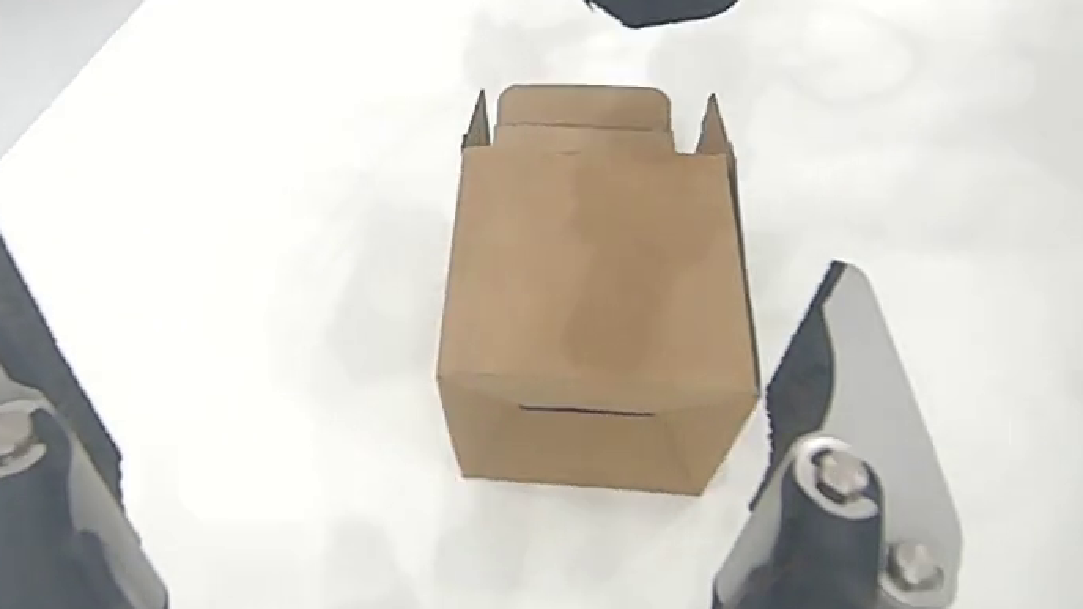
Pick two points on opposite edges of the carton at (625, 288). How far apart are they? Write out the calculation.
Actual span ≈ 8.2 cm
Edges: (447, 274), (748, 298)
Span in pixels = √((748 - 447)² + (298 - 274)²) = 302 px
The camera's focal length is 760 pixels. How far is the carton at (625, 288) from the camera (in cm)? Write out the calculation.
Distance from the camera = focal length · actual span / span in pixels = 760 · 8.2 / 302 = 20.6 cm
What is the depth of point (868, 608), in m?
0.07
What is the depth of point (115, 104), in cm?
39.3
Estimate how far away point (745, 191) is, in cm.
32.0
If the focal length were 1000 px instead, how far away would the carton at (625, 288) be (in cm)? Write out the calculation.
Distance from the camera = focal length · actual span / span in pixels = 1000 · 8.2 / 302 = 27.2 cm
